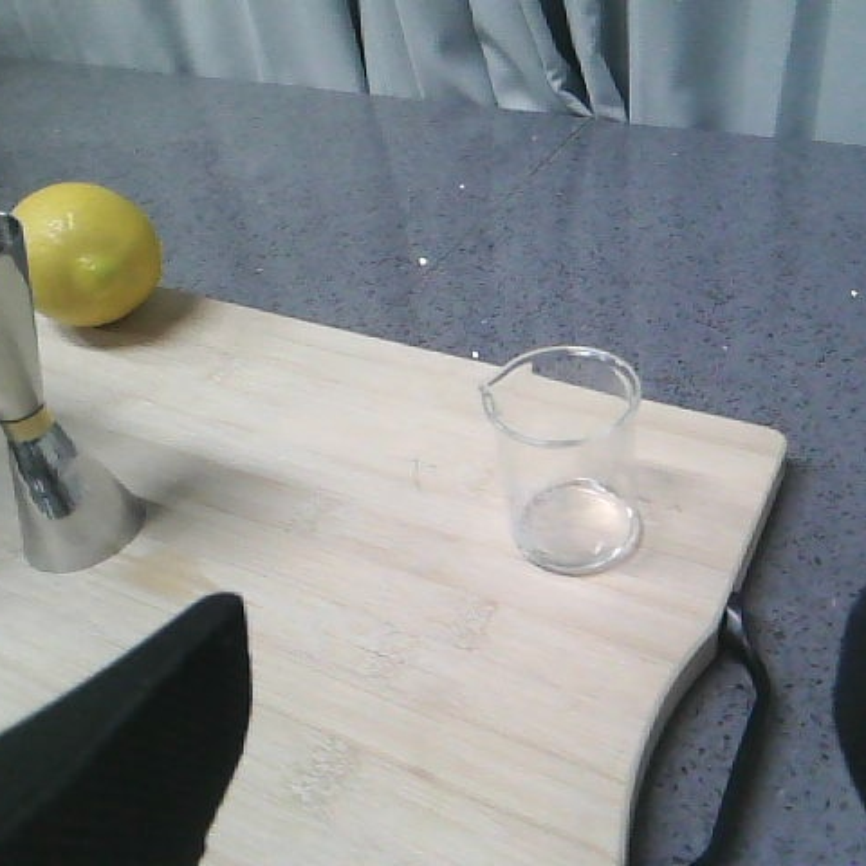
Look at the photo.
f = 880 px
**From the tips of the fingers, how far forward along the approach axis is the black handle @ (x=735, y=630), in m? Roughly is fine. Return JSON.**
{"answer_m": 0.14}

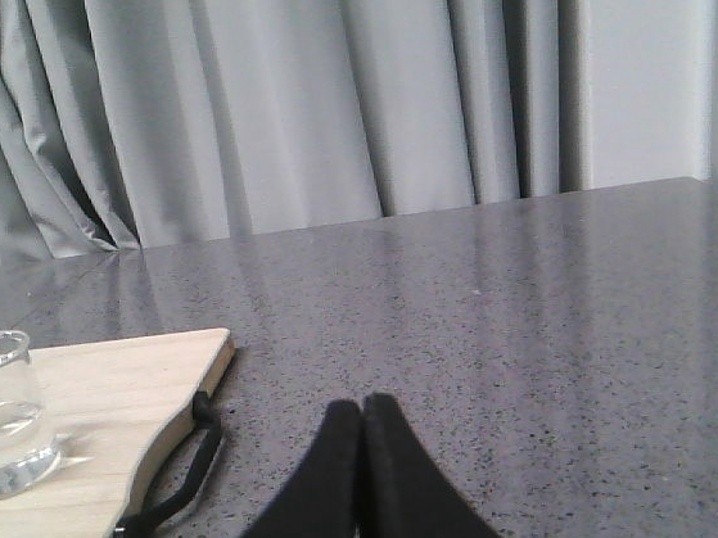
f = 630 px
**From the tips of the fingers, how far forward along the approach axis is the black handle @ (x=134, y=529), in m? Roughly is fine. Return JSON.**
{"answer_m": 0.10}

